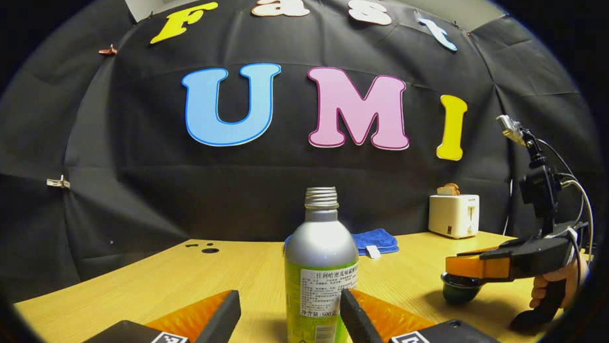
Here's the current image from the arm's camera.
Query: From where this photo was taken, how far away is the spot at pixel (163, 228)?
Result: 57.5 cm.
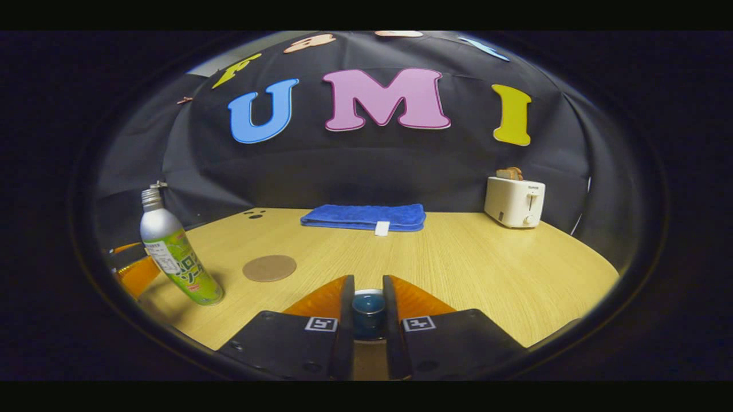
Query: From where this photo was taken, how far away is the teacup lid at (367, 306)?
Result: 9.9 cm.
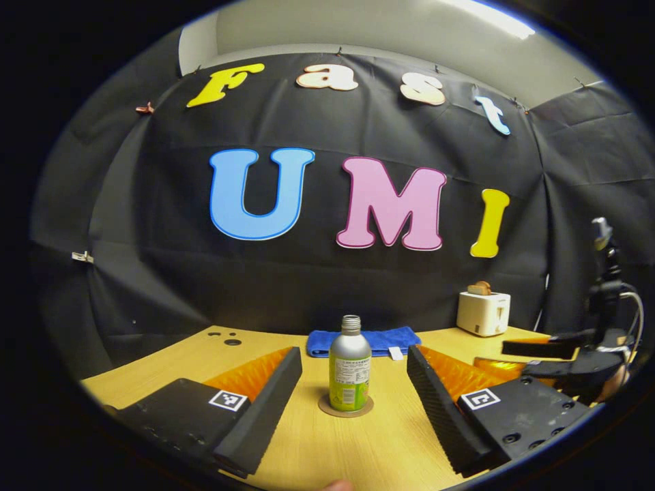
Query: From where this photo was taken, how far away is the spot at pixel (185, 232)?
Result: 57.7 cm.
